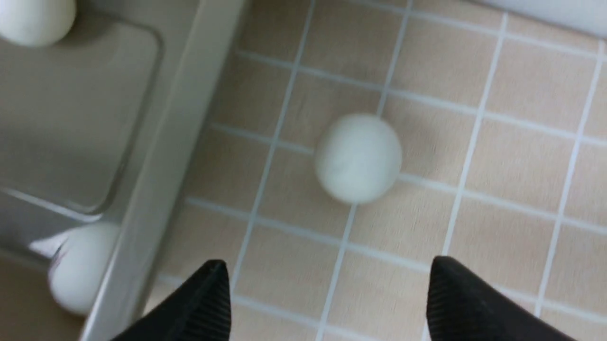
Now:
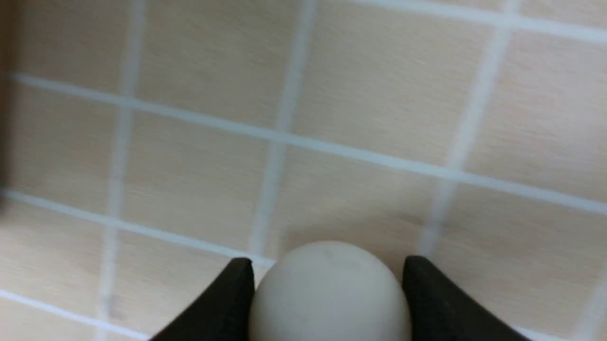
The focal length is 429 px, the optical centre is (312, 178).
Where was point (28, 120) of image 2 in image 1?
[187, 222]
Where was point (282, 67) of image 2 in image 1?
[352, 204]
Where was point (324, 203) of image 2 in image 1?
[370, 283]
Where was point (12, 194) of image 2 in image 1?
[161, 270]
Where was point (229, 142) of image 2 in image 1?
[316, 243]
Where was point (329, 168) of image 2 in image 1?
[374, 261]
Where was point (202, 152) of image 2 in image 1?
[299, 248]
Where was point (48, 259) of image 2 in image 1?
hidden
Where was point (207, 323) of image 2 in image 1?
on the gripper
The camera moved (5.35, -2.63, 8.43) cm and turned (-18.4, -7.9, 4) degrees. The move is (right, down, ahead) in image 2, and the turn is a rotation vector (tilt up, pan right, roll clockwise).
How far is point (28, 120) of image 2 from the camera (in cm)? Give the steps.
Match in image 1: (187, 222)
Lens distortion: small
With the camera's turn undone = (187, 222) rotated by (18.4, 7.9, -4) degrees = (247, 90)
Disparity in x = 247 - 28 = 219 px
Pixels from centre = 247 - 312 = -65 px
Depth = (focal length * move right - pixels from centre * move ahead) / disparity = (429 * 5.35 - (-65) * 8.43) / 219 = (2295.15 - (-547.95)) / 219 = 2843.1 / 219 = 13.0 cm
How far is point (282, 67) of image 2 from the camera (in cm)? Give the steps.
Match in image 1: (352, 204)
Lens distortion: small
With the camera's turn undone = (352, 204) rotated by (18.4, 7.9, -4) degrees = (413, 57)
Disparity in x = 413 - 282 = 131 px
Pixels from centre = 413 - 312 = 101 px
Depth = (focal length * move right - pixels from centre * move ahead) / disparity = (429 * 5.35 - 101 * 8.43) / 131 = (2295.15 - 851.43) / 131 = 1443.72 / 131 = 11.0 cm
